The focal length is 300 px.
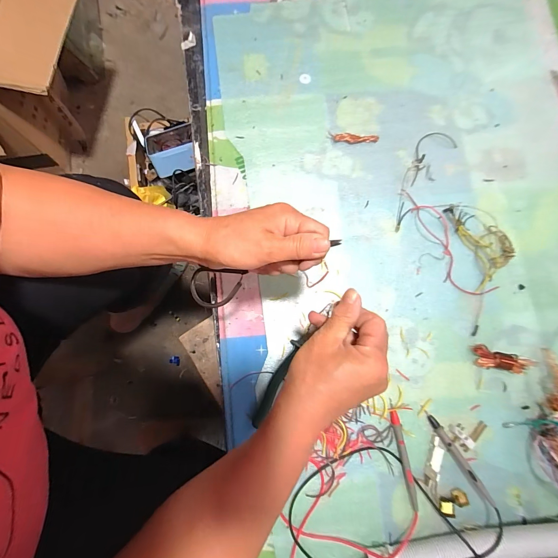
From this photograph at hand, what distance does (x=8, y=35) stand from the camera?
52.6 cm

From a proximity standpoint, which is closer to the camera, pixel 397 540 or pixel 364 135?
pixel 397 540

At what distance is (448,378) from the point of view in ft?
1.432

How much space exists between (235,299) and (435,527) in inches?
16.34

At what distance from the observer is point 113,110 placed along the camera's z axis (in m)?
0.831

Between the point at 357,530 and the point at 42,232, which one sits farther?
the point at 357,530

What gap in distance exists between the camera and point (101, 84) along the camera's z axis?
2.802 ft

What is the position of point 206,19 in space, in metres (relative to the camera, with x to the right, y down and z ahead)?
(-0.134, -0.483, 0.551)

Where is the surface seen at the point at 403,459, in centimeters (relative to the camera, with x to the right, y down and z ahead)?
(17.2, 25.0, 41.2)

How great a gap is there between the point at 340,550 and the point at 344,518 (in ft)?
0.120

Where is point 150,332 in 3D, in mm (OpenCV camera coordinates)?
(-312, 130, 720)

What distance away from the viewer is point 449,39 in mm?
544

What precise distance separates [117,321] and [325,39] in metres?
0.709

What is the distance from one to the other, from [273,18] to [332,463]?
75.5 cm

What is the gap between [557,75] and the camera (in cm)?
53.3

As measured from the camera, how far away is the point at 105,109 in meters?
0.834

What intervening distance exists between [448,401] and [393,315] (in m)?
0.144

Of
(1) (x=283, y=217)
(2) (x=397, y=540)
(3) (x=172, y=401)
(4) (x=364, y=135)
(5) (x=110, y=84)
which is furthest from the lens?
(5) (x=110, y=84)

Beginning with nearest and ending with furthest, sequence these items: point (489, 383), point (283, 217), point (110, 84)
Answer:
1. point (283, 217)
2. point (489, 383)
3. point (110, 84)

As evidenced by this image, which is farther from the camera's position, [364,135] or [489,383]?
[364,135]

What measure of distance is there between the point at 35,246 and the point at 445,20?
75.1cm

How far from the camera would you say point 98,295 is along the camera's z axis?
377 millimetres

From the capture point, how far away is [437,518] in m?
0.404
